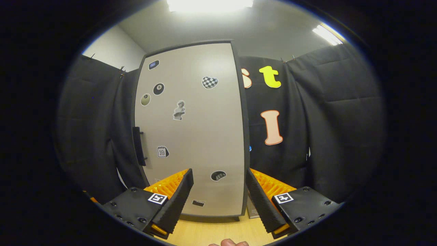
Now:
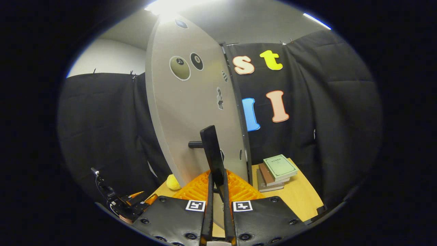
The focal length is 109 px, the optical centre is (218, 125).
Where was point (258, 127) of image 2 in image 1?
hidden
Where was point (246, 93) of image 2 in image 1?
hidden
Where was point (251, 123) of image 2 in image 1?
hidden
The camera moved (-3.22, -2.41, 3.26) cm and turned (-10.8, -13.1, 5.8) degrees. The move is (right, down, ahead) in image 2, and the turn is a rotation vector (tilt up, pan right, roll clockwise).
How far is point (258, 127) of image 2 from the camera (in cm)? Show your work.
Match in image 1: hidden, so can't triangulate
Depth by eye ≈ 85.4 cm
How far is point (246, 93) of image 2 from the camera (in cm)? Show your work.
Match in image 1: hidden, so can't triangulate
Depth by eye ≈ 84.2 cm
